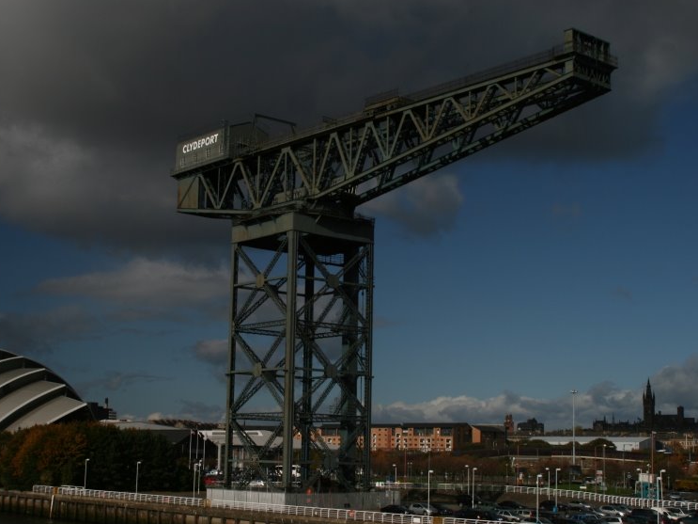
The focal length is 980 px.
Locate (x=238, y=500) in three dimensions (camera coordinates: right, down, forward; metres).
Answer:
(-7.27, 15.59, 64.05)

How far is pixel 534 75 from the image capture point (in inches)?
2170

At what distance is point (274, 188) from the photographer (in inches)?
2628

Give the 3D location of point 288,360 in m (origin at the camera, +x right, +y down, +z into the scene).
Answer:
(-3.77, 6.18, 61.25)

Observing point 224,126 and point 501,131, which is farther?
point 224,126

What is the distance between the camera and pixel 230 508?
63130 mm

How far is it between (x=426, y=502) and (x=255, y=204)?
88.5ft

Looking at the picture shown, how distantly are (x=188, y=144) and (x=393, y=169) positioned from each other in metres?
17.3

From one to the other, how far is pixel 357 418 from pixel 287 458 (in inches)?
228

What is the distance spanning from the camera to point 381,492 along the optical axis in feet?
216

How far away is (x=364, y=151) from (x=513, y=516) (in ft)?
81.0

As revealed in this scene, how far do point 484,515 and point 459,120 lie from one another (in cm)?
2379

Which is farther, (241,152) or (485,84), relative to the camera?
(241,152)

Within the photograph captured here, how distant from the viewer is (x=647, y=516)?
61.3 m

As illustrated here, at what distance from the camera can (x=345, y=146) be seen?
2469 inches

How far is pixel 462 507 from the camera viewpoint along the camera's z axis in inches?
2680

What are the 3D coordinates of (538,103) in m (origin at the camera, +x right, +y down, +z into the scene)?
(10.80, -8.99, 56.03)

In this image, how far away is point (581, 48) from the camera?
5370cm

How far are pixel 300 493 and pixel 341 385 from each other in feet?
24.5

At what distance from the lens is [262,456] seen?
64.3 m

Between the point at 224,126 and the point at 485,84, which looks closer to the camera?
the point at 485,84
